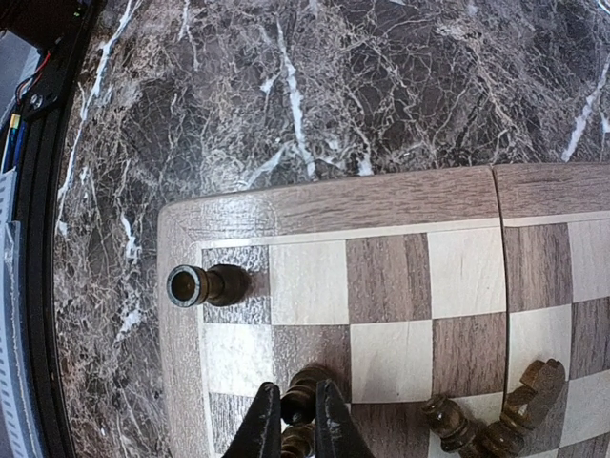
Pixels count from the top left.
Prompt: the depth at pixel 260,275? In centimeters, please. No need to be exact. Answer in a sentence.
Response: In this image, the depth of pixel 260,275 is roughly 12 centimeters.

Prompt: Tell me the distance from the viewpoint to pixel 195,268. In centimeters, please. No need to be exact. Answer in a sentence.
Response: Pixel 195,268 has a depth from the camera of 10 centimeters.

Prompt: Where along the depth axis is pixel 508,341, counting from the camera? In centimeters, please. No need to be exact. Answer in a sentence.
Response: The distance from the camera to pixel 508,341 is 10 centimeters.

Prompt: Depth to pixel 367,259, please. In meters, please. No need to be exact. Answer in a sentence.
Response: From the lens, pixel 367,259 is about 0.11 meters away.

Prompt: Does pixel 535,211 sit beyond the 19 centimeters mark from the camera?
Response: no

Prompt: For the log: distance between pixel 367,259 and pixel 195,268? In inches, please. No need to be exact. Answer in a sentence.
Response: In the real scene, pixel 367,259 and pixel 195,268 are separated by 2 inches, point to point.

